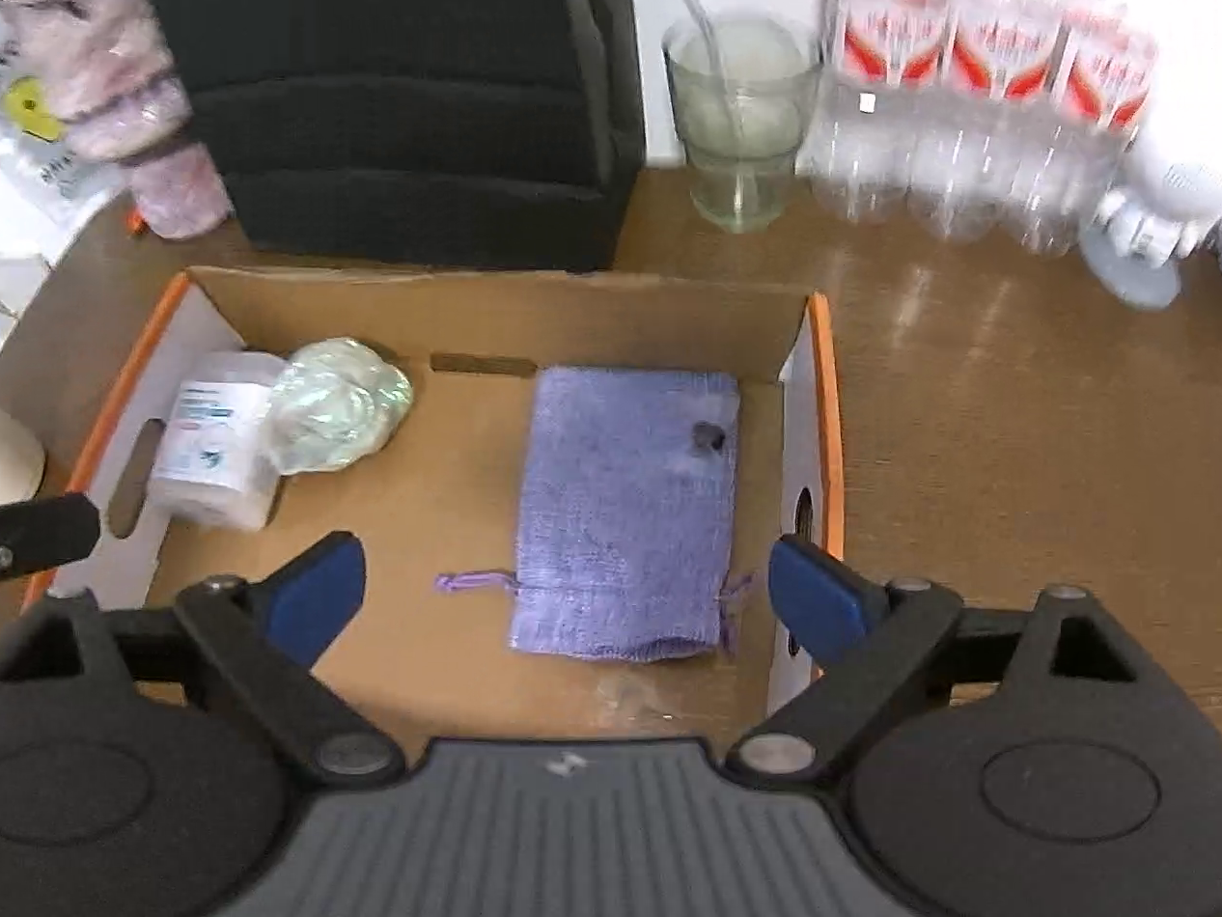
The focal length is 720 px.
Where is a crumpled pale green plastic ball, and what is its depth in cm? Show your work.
Pixel: (336, 402)
Opposite edges: (334, 338), (345, 468)
Span in the image = sqrt((345 - 334)^2 + (468 - 338)^2) = 130 px
True span: about 6.1 cm
Distance from the camera = focal length * true span / span in the image = 720 * 6.1 / 130 = 33.8 cm
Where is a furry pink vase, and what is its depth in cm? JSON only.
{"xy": [124, 84], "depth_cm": 36.4}
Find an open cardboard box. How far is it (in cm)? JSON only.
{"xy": [819, 412], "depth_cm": 26.8}
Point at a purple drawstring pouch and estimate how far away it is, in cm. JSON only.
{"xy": [625, 509], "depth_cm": 31.2}
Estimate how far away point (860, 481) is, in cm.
31.5
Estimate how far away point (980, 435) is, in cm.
31.7
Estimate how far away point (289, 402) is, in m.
0.33
